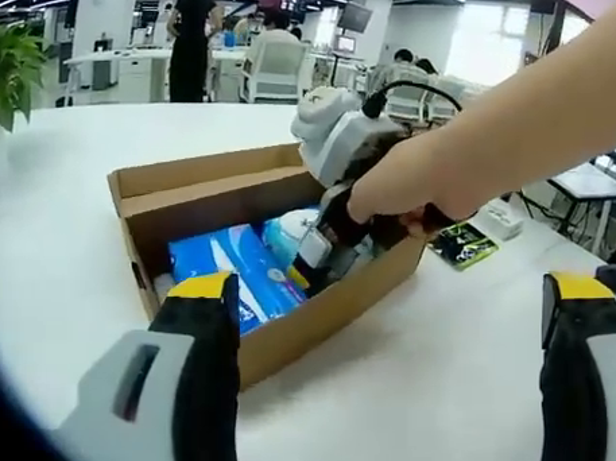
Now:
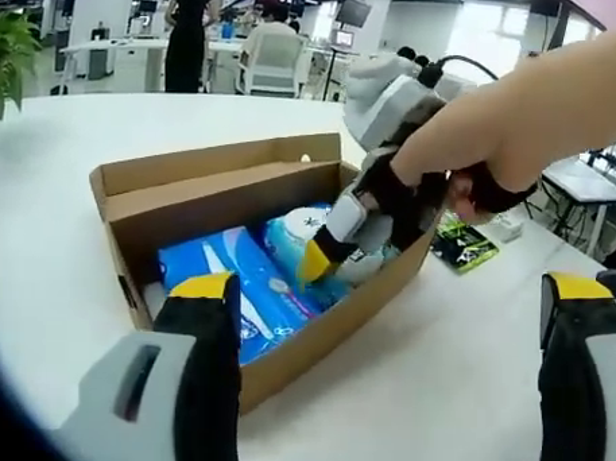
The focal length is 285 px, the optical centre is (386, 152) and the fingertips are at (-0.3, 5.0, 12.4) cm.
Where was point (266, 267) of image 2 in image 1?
[266, 259]
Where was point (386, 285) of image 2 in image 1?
[378, 279]
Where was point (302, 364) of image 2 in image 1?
[301, 348]
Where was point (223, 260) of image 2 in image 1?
[228, 253]
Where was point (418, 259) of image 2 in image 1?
[414, 256]
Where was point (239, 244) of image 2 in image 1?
[242, 239]
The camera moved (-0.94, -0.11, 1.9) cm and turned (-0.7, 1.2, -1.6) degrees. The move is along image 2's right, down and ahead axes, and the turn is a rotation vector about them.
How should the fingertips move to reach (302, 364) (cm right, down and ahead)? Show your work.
Match in image 1: (301, 348)
Lens distortion: too large to triangulate
Depth ≈ 16.1 cm
Right of the camera ≈ -6.2 cm
Down from the camera ≈ 15.7 cm
Offset = (right, down, depth) - fingertips = (-6.2, 15.7, 16.1) - (-0.3, 5.0, 12.4) = (-5.9, 10.7, 3.7) cm
Is that point where the fingertips would close? no
